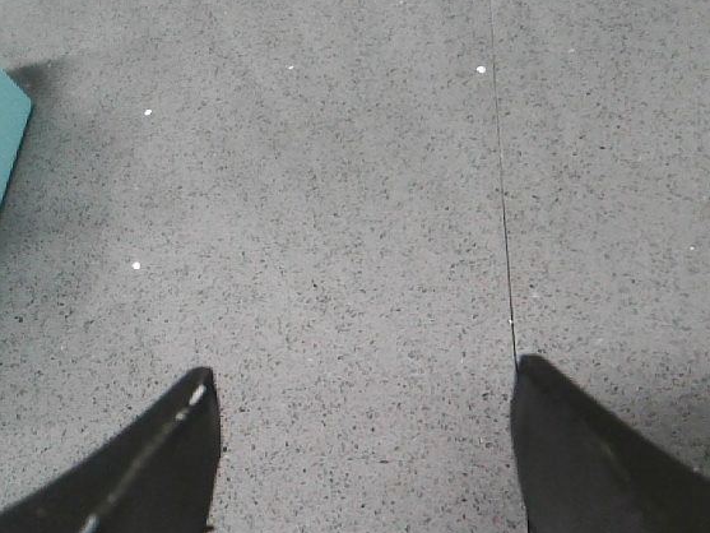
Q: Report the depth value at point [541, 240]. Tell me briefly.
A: In this image, the depth of point [541, 240] is roughly 36.2cm.
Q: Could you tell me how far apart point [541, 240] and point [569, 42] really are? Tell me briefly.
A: Going straight from point [541, 240] to point [569, 42] covers 15.1cm.
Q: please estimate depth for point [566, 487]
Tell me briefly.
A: The distance between the lens and point [566, 487] is 9.1cm.
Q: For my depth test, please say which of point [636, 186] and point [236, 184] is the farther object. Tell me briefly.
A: Depth comparison of point [636, 186] and point [236, 184]: the farther is point [236, 184].
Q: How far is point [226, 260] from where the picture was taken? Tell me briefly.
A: Point [226, 260] has a depth from the camera of 42.5cm.
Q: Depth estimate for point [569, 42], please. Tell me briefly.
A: In camera coordinates, point [569, 42] has a depth of 41.7cm.
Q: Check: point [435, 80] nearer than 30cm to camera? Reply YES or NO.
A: NO.
